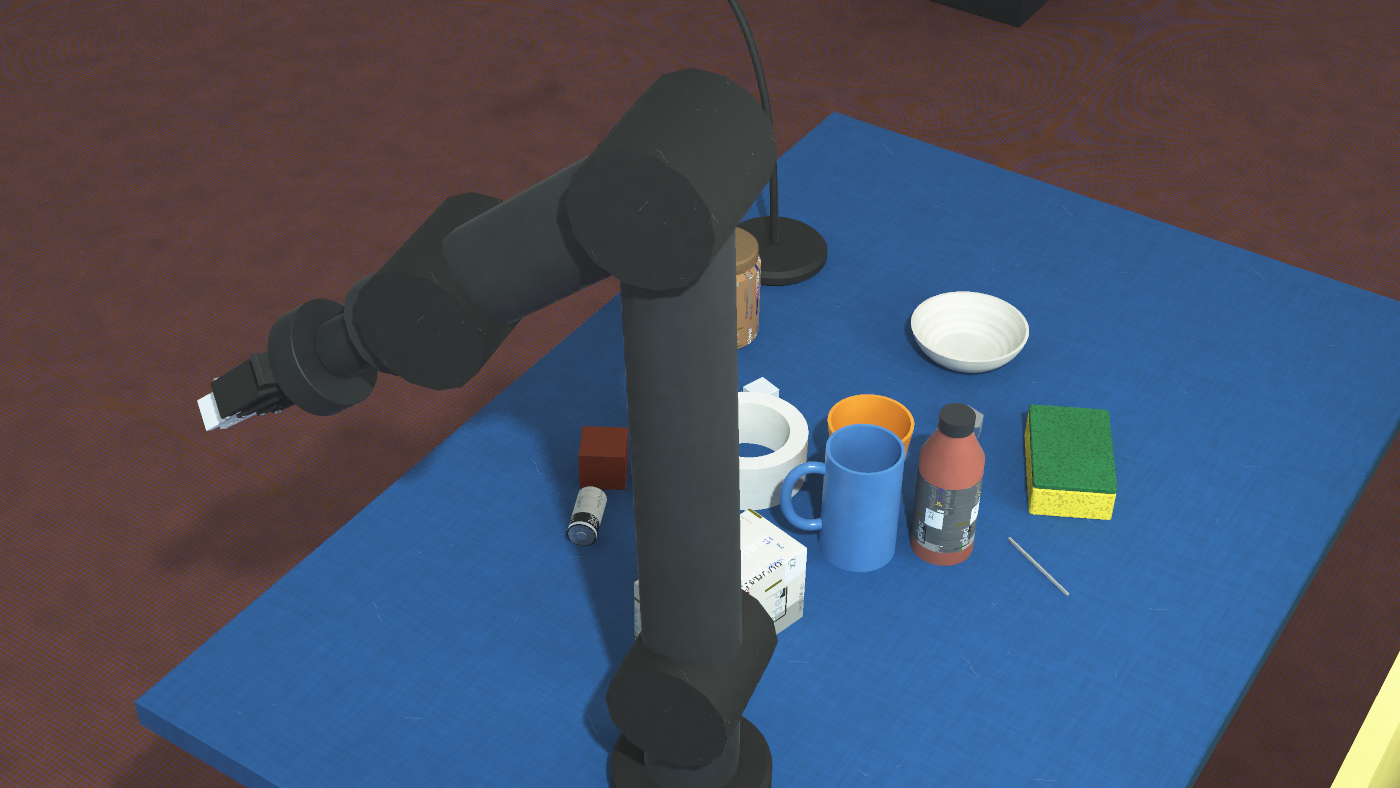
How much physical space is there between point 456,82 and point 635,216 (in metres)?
2.908

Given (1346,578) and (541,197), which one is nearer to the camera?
(541,197)

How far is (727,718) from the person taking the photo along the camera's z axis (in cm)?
132.8

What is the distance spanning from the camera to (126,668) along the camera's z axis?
8.696 feet

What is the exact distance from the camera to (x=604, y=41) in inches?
159.53

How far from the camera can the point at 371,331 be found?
1258 mm

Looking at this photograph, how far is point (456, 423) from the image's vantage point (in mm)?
3069

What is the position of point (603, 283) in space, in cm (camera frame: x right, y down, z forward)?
(-16.9, -19.4, 337.2)

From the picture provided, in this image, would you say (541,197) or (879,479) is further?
(879,479)

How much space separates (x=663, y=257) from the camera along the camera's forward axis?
109.9cm

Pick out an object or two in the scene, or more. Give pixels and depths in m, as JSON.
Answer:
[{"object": "bowl", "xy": [969, 331], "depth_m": 1.910}, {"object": "mug", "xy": [854, 497], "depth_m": 1.597}]

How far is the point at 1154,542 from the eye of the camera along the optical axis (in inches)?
66.24

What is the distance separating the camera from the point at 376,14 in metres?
4.132

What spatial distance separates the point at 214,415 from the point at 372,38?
9.105 ft

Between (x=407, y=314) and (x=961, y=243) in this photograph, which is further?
(x=961, y=243)

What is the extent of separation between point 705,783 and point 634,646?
125 mm

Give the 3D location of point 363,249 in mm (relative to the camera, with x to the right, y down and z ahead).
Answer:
(-603, -259, 3444)

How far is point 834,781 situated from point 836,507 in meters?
0.248
